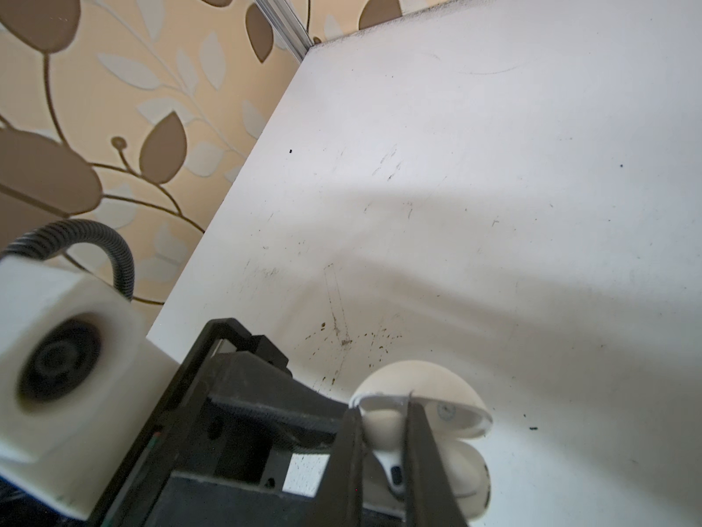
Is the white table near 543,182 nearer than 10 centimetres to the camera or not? nope
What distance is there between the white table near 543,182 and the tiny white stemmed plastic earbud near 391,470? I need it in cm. I get 23.4 centimetres.
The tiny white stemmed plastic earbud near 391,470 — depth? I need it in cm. Around 6.7 centimetres.
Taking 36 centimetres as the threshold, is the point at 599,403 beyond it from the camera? nope
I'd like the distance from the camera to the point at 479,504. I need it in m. Estimated at 0.087 metres.
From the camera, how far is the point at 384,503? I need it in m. Approximately 0.090 metres.
